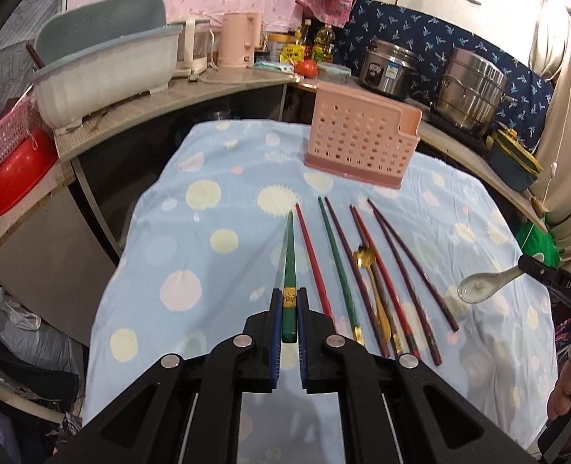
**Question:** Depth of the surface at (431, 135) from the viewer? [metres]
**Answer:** approximately 0.630 metres

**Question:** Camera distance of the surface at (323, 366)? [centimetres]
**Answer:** approximately 6.6 centimetres

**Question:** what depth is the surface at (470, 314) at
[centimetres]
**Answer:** approximately 23.6 centimetres

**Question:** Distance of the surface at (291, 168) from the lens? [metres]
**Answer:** approximately 0.392 metres

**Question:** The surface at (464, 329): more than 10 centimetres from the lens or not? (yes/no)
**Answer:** yes

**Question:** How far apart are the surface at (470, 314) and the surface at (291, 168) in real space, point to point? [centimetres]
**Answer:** approximately 36.2 centimetres

